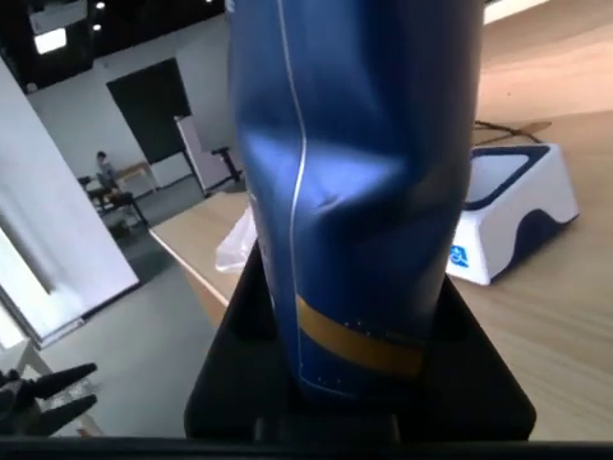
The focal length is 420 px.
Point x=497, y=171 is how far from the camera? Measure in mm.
Around 341 millimeters
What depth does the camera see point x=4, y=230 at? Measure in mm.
Around 3009 millimeters
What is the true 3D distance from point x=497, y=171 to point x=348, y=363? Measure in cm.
Around 32 centimeters
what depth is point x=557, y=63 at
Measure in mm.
Around 559 millimeters
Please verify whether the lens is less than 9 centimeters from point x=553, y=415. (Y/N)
N
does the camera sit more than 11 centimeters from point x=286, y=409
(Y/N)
N
